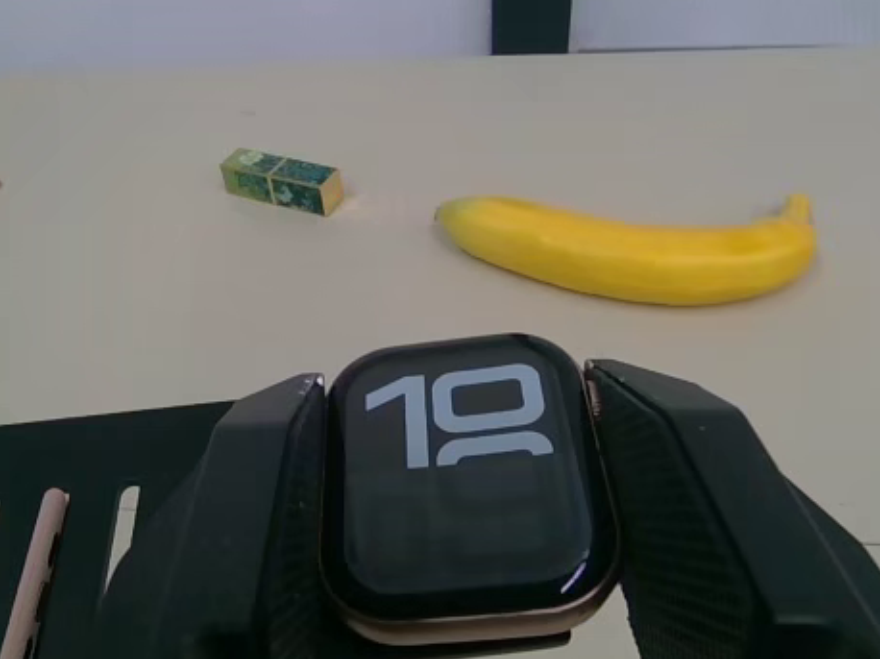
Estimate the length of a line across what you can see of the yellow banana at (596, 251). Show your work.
Real size ≈ 16.1 cm
Edge pixels: (466, 252), (815, 250)
Size in pixels = √((815 - 466)² + (252 - 250)²) = 349 px
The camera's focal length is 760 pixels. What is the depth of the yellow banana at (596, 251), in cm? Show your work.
Depth = focal length · real size / size in pixels = 760 · 16.1 / 349 = 35.1 cm
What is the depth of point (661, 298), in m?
0.340
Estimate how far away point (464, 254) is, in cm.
39.3
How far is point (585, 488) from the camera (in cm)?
8.6
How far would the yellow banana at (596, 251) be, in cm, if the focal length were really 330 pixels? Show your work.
Depth = focal length · real size / size in pixels = 330 · 16.1 / 349 = 15.2 cm
